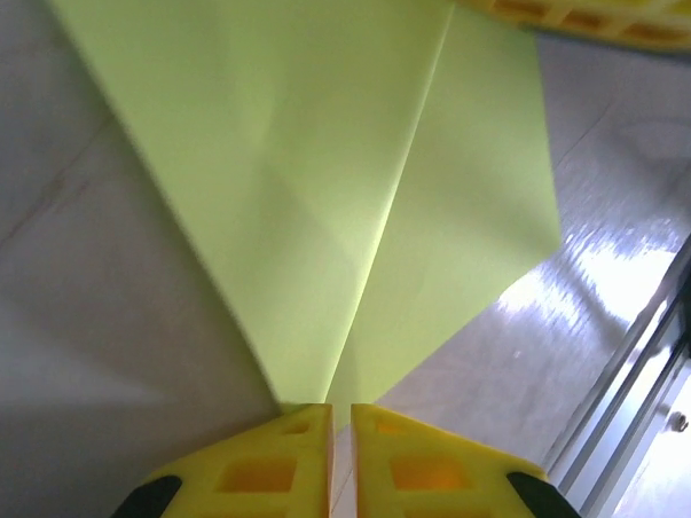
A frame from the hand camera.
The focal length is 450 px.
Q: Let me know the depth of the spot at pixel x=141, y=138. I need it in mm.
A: Close to 63 millimeters.
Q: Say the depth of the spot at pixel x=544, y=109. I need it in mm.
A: Roughly 119 millimeters.
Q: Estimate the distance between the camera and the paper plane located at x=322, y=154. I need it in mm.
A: 81 millimeters.
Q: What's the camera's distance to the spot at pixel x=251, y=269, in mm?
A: It's roughly 77 millimeters from the lens.
